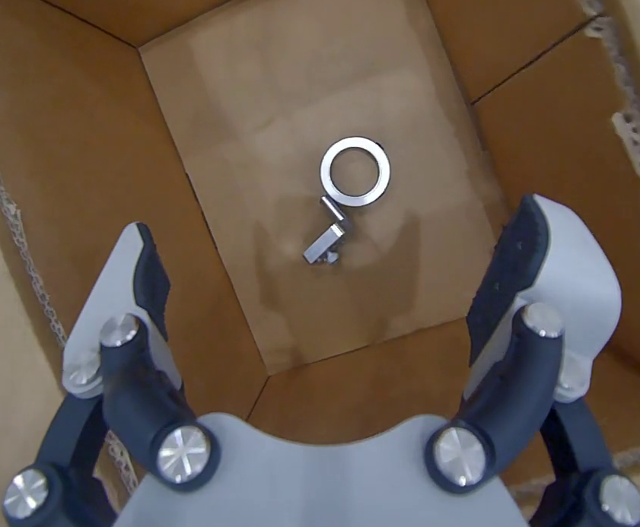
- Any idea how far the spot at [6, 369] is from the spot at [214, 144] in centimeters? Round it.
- The distance of the spot at [6, 369] from the spot at [214, 144] is about 19 cm.
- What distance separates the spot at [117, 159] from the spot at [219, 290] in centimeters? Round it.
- A straight line from the spot at [117, 159] to the spot at [219, 290] would be 12 cm long.
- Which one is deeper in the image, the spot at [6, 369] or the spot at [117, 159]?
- Comparing how far the spot at [117, 159] and the spot at [6, 369] are from the camera, the farther is the spot at [117, 159].
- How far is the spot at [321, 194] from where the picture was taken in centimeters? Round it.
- Measured from the camera, the spot at [321, 194] is 27 cm away.
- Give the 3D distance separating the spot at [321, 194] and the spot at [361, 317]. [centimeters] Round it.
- The distance from the spot at [321, 194] to the spot at [361, 317] is 10 cm.
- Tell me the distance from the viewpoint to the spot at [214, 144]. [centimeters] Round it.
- The distance between the camera and the spot at [214, 144] comes out to 28 cm.
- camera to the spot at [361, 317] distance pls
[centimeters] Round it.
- The z-distance from the camera to the spot at [361, 317] is 29 cm.
